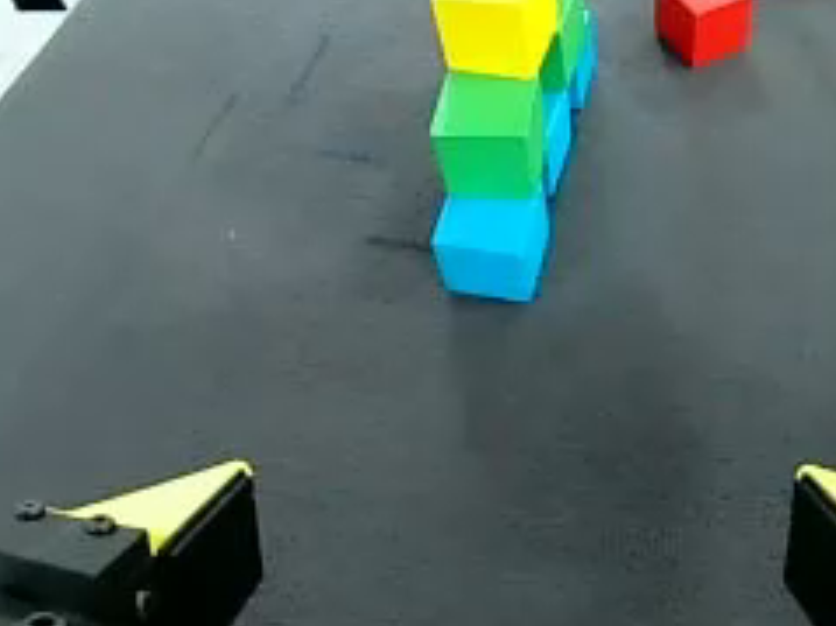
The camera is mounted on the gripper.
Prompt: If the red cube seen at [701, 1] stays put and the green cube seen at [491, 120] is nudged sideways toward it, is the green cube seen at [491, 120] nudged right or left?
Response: right

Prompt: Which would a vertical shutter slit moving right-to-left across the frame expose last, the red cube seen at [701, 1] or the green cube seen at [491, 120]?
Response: the green cube

